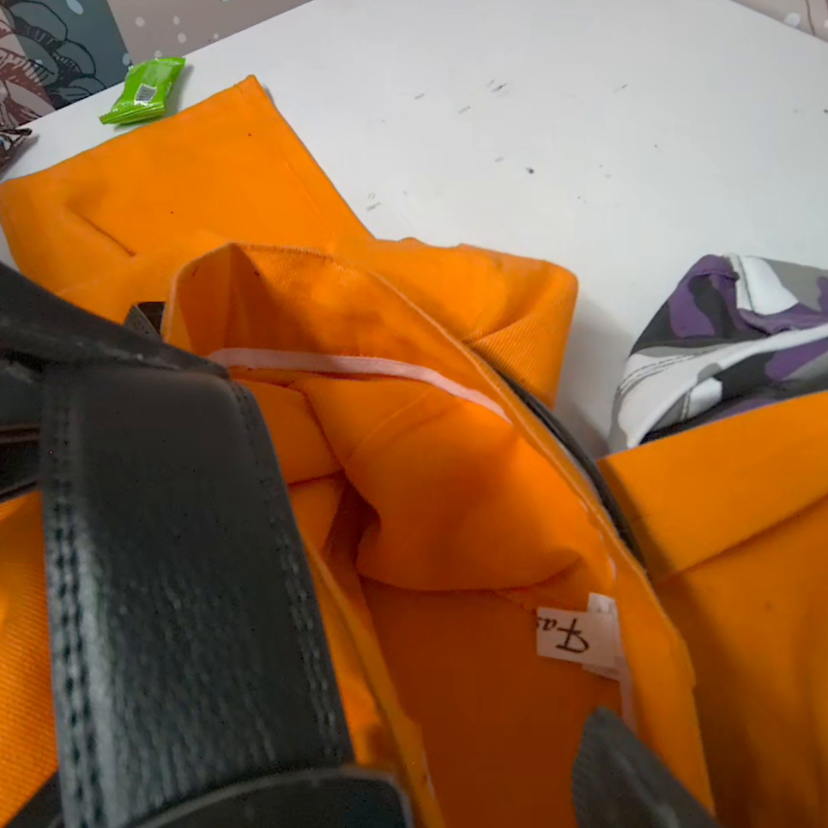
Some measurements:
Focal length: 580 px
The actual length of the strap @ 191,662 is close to 2.5 inches.
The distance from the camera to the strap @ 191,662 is 2.8 inches.
